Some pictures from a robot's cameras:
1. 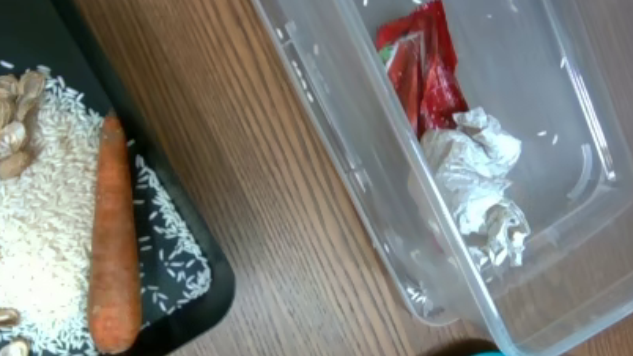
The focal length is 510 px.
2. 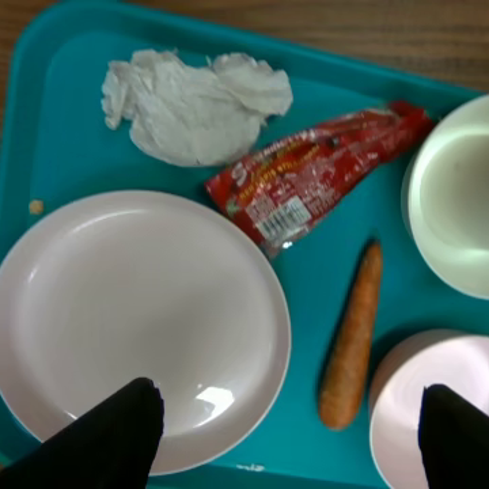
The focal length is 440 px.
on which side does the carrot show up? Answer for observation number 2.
right
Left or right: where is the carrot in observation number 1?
left
